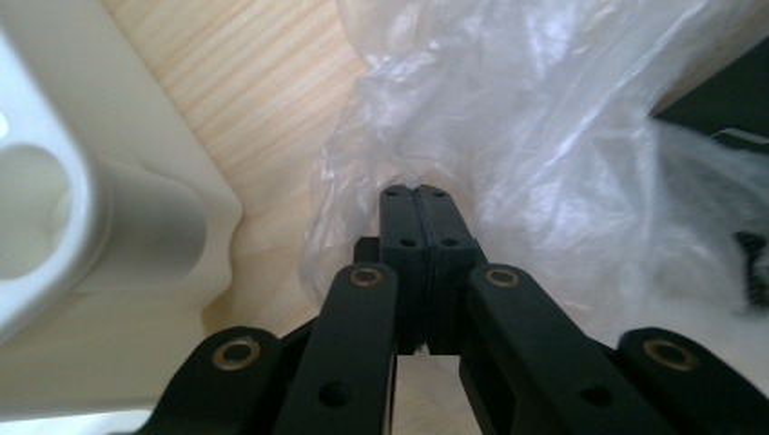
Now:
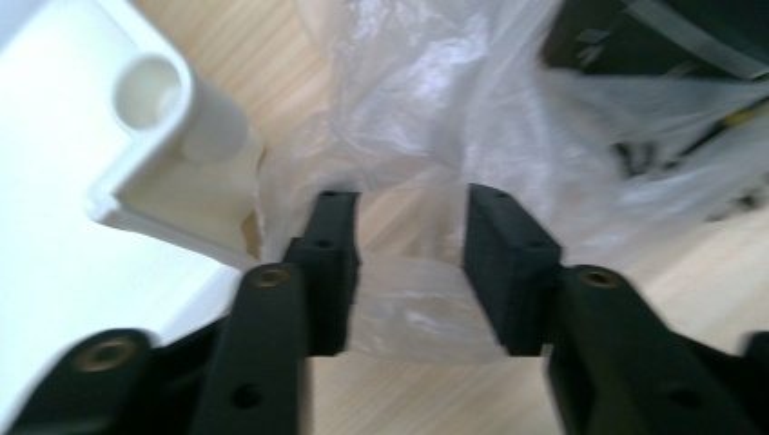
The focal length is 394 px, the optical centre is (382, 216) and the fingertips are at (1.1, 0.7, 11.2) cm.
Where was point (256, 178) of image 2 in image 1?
[228, 256]
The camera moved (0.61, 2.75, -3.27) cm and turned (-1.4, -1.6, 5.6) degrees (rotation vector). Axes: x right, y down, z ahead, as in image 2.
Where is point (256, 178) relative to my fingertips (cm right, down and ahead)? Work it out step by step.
In image 1: (228, 256)
Lens distortion: small
Corrected for the turn = (228, 256) rotated by (1.4, 1.6, -5.6) degrees = (245, 260)
Shift in y = 260 - 178 = 82 px
Pixels from centre = 260 - 216 = 44 px
Depth = (focal length * move down - pixels from centre * move ahead) / shift = (394 * 2.75 - 44 * (-3.27)) / 82 = (1083.5 - (-143.88)) / 82 = 1227.38 / 82 = 15.0 cm
Right of the camera = (x - centre x) * depth / focal length = (256 - 382) * 15.0 / 394 = -4.8 cm
Down from the camera = (y - centre y) * depth / focal length = (178 - 216) * 15.0 / 394 = -1.4 cm
Offset = (right, down, depth) - fingertips = (-4.8, -1.4, 15.0) - (1.1, 0.7, 11.2) = (-5.9, -2.1, 3.8) cm
Is that point where the fingertips would close? no
